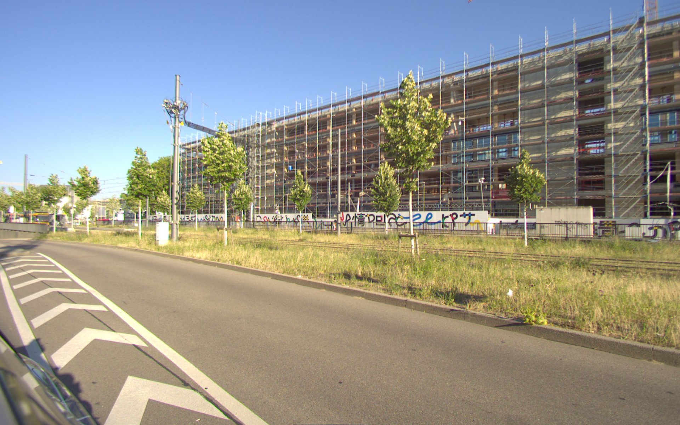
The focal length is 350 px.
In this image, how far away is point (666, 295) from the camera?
670cm

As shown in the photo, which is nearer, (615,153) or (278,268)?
(278,268)

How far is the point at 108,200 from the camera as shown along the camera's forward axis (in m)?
66.9

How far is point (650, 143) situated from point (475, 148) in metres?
16.4

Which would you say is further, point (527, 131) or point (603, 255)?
point (527, 131)

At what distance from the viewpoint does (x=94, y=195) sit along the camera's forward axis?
99.5 feet

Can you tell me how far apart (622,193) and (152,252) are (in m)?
39.1

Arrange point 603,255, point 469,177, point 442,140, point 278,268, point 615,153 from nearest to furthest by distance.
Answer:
point 278,268 < point 442,140 < point 603,255 < point 615,153 < point 469,177

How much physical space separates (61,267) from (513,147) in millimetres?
42239

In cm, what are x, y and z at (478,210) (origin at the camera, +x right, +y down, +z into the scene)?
(1779, -15, 4382)

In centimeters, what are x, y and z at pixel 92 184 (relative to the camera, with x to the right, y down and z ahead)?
(-2053, -220, 2993)

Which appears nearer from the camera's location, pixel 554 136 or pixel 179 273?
pixel 179 273

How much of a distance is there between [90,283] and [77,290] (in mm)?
924

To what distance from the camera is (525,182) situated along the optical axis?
72.4 ft

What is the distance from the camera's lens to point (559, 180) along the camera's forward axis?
37458 mm

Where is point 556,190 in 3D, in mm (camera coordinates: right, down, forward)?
(24376, -2277, 38735)

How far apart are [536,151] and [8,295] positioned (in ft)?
148

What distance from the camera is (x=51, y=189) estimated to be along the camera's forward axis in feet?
117

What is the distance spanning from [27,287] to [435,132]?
11039 millimetres

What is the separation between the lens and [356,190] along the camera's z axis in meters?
66.3

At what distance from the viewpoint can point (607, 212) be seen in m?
40.3

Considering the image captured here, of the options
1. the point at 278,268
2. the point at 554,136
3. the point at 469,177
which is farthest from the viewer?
the point at 469,177

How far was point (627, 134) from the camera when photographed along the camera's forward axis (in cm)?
3416
